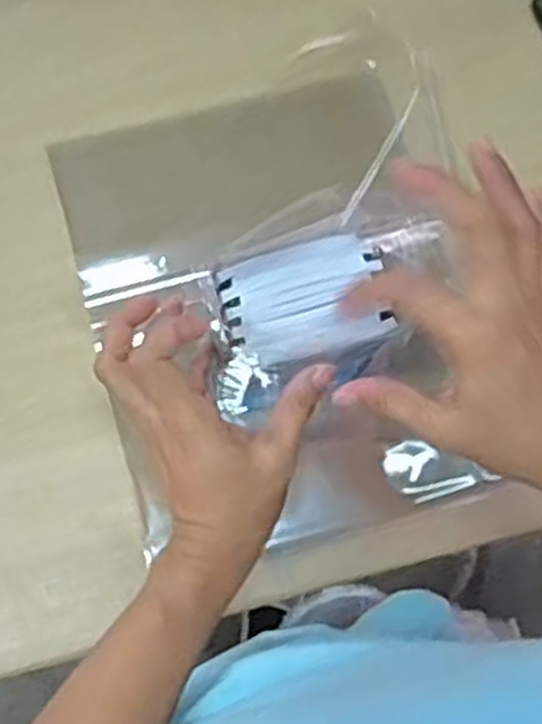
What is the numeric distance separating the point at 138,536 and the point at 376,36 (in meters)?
0.41

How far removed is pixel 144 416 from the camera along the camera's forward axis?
0.43 meters

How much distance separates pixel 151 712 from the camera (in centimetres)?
38.4

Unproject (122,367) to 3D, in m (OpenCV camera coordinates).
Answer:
(-0.076, 0.003, 0.422)

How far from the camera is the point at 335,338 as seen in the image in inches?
17.91

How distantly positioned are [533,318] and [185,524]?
7.54 inches

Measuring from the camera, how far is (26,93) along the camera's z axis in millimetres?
615

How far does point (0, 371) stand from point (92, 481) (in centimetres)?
10.1

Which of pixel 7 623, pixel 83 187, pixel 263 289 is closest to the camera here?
pixel 263 289

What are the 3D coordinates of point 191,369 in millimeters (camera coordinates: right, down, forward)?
(-47, 5, 492)

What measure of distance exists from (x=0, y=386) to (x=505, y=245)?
0.34 meters

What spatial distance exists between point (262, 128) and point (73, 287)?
17.7 cm

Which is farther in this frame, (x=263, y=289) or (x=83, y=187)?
(x=83, y=187)

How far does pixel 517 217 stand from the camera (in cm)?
39.2

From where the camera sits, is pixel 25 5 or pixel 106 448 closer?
pixel 106 448

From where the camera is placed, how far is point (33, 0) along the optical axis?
2.091 feet

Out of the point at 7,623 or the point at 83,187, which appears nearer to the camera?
the point at 7,623

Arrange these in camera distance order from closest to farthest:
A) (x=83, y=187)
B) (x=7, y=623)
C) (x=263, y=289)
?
1. (x=263, y=289)
2. (x=7, y=623)
3. (x=83, y=187)

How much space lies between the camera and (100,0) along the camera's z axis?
64.7 centimetres

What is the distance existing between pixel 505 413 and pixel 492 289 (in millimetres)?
54

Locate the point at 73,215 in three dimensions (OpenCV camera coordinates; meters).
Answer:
(-0.140, -0.104, 0.588)

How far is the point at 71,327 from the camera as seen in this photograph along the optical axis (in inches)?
22.53

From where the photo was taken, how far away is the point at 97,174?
58.0 cm
